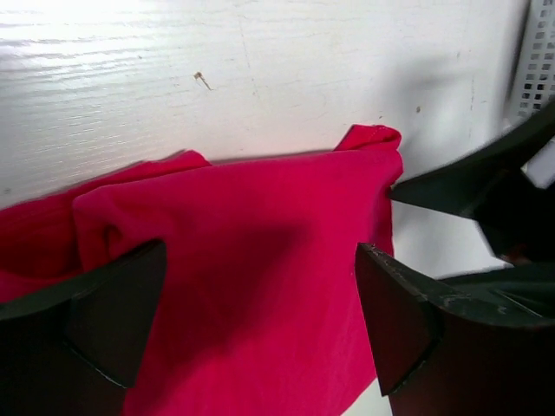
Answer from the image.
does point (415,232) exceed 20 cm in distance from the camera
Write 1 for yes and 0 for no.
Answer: 1
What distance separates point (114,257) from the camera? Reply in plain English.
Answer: The distance between the lens and point (114,257) is 13.1 cm.
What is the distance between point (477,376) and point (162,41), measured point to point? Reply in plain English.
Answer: The real-world distance between point (477,376) and point (162,41) is approximately 15.1 cm.
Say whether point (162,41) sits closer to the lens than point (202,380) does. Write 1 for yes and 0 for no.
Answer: 1
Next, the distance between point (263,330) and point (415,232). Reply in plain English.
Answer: Measured in 3D, the distance from point (263,330) to point (415,232) is 22.4 cm.
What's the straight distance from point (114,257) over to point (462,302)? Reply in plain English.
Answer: In the real scene, point (114,257) and point (462,302) are separated by 11.8 cm, point to point.
